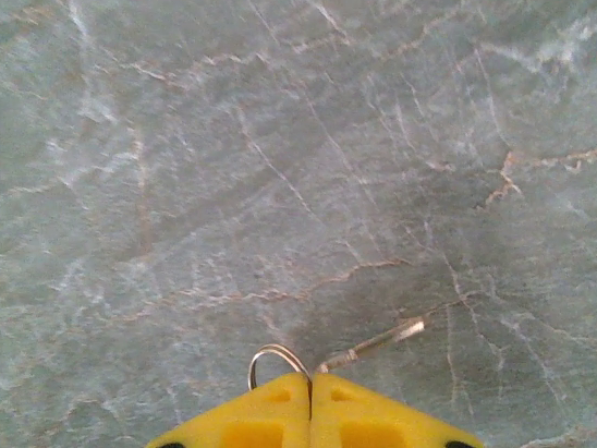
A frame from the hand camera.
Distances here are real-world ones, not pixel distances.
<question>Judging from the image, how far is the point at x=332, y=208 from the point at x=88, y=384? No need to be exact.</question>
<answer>Straight line: 0.11 meters.</answer>
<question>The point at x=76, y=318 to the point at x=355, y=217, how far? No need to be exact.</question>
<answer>Somewhere around 0.10 meters.</answer>
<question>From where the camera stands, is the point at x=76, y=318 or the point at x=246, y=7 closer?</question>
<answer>The point at x=246, y=7 is closer to the camera.</answer>
